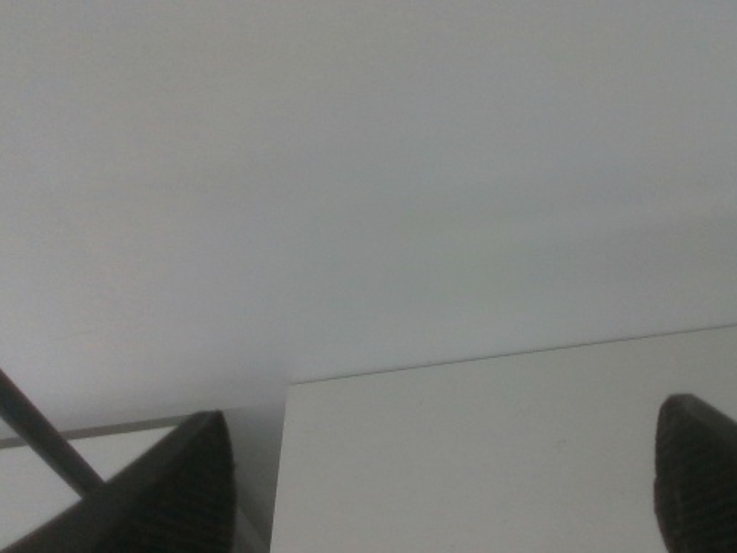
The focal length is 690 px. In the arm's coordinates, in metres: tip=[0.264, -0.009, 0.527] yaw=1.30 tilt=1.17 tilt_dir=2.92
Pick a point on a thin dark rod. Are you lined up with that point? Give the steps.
Thin dark rod: pixel (6, 407)
Going straight down, the gripper lands: below the picture
Gap right in the picture ≈ -0.318 m
Gap up in the picture ≈ 0.210 m
Picture right, in the arm's axes = (cos(yaw), sin(yaw)) = (cos(1.30), sin(1.30)) = (0.267, 0.964)
Picture up, in the arm's axes = (-sin(yaw), cos(yaw)) = (-0.964, 0.267)
Move = gap right × picture right + gap up × picture up = -0.318 × (0.267, 0.964) + 0.210 × (-0.964, 0.267) = (-0.287, -0.250) m
New position = tip + move = (0.264, -0.009) + (-0.287, -0.250) = (-0.023, -0.259) m
Distance to move = √((-0.287)² + (-0.250)²) = 0.381 m
Lined up (within 0.02 m)? 0.381 ≥ 0.02, so no
